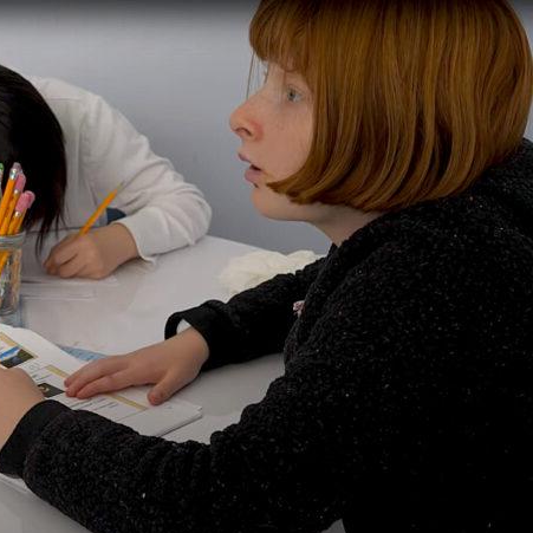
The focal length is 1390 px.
further back: the crumpled white tissue or the sweater sleeve cuff at <27, 436>	the crumpled white tissue
